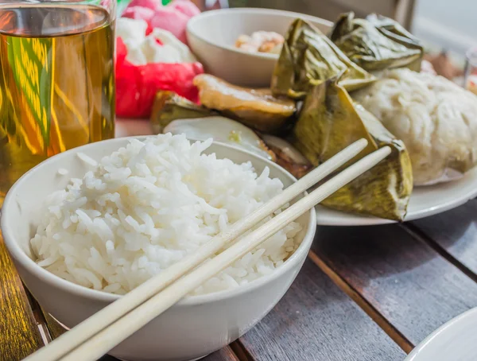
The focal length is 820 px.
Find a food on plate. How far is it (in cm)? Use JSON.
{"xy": [157, 217], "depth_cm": 34.5}
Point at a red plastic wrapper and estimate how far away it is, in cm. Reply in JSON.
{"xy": [150, 83], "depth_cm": 49.4}
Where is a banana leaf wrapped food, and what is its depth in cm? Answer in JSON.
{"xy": [343, 130], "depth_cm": 44.0}
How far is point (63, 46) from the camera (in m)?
0.413
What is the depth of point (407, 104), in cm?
44.7
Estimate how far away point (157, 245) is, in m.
0.341
